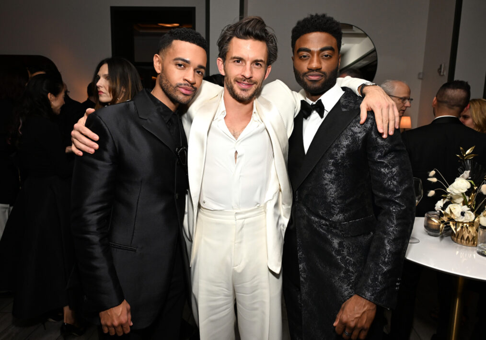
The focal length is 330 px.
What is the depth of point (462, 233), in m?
1.90
